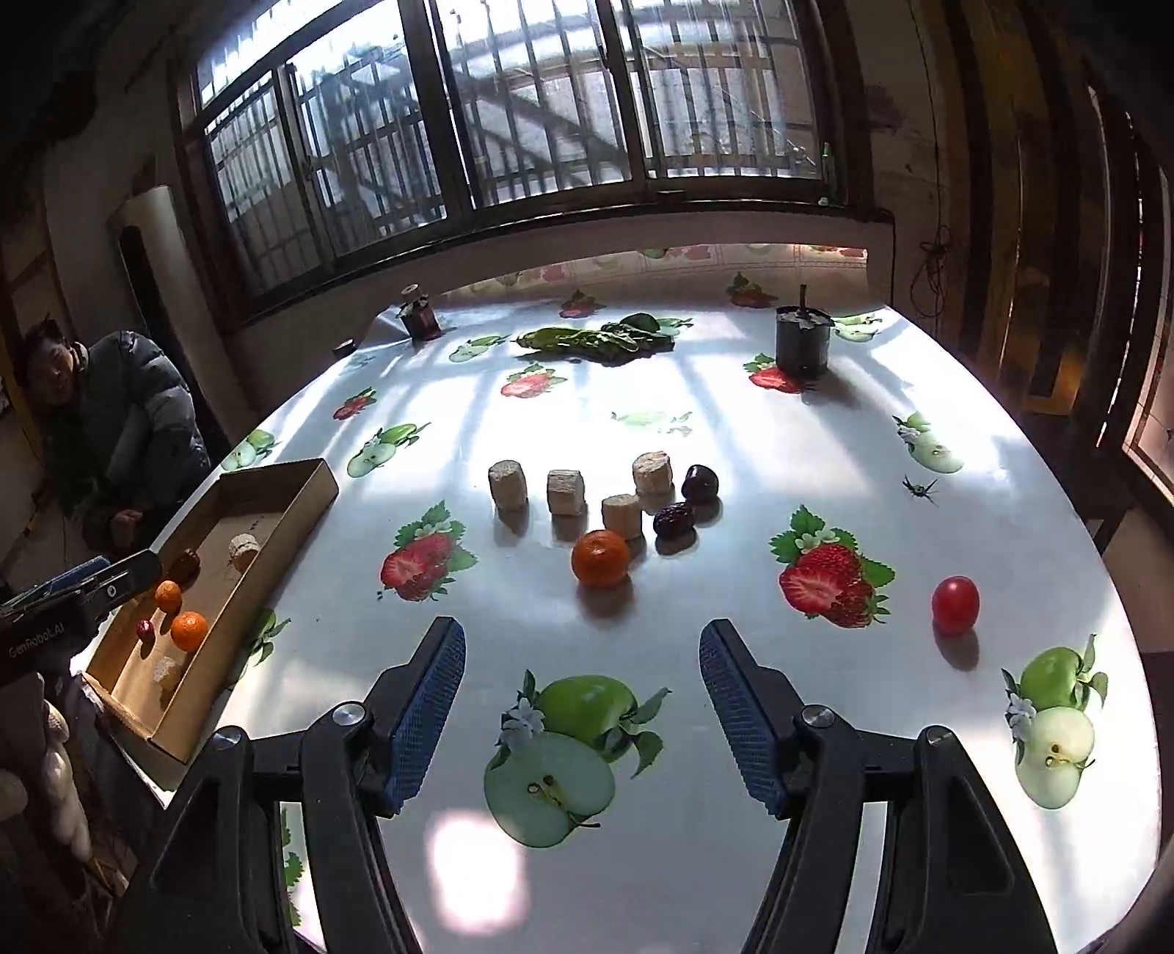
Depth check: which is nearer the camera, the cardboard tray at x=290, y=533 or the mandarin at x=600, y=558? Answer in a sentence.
The cardboard tray at x=290, y=533 and the mandarin at x=600, y=558 differ in depth, and the closer of them is the mandarin.
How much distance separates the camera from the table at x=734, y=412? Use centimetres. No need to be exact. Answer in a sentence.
From the viewpoint of this photo, the table at x=734, y=412 is 37 cm away.
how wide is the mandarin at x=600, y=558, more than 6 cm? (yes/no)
no
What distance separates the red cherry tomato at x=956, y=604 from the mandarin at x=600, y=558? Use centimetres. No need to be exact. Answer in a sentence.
Measured point to point, the red cherry tomato at x=956, y=604 and the mandarin at x=600, y=558 are 20 cm apart.
